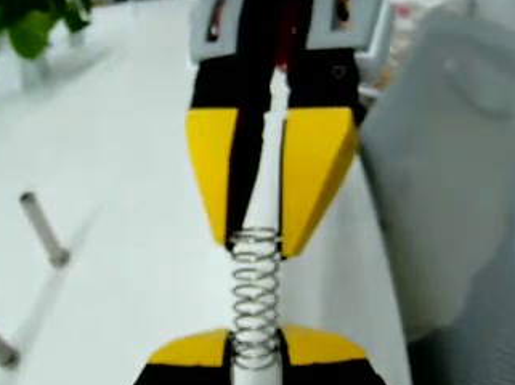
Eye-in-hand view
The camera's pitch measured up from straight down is 51°.
